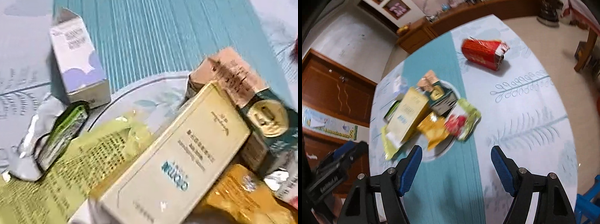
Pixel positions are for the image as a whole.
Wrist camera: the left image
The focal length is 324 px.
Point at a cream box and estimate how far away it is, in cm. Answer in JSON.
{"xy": [174, 175], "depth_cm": 22.3}
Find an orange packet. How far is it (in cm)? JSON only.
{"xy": [259, 210], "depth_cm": 23.1}
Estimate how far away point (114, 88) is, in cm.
30.4
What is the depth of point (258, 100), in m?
0.240
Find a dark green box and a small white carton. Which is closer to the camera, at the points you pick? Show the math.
Dark green box: at (274, 124), depth ≈ 23.2 cm
Small white carton: at (77, 61), depth ≈ 27.6 cm
Compare the depths: 23.2 < 27.6
Closer to the camera: dark green box
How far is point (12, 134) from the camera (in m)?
0.299
